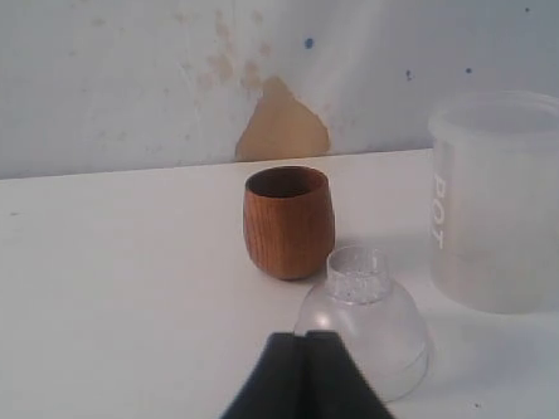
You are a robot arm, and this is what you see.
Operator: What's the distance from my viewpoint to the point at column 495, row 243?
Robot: 42.7 cm
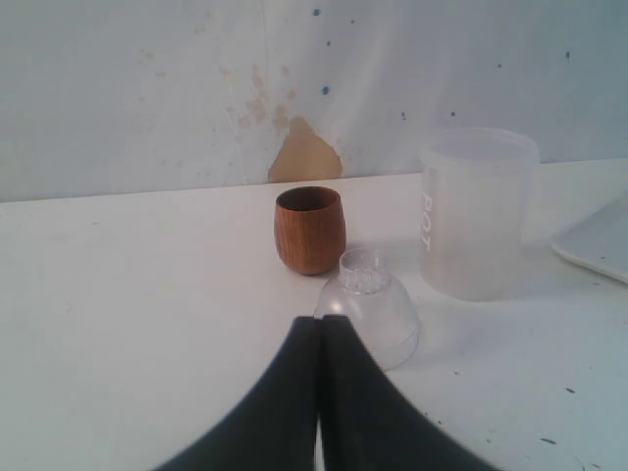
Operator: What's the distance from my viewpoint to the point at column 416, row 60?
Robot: 69.6 cm
